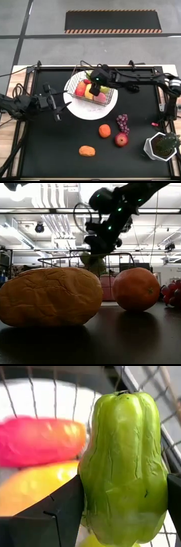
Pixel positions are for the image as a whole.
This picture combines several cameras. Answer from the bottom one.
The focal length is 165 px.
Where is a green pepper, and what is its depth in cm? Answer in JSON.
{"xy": [123, 461], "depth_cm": 8.2}
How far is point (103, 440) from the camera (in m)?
0.084
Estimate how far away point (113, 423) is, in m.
0.081
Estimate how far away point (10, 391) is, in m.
0.247
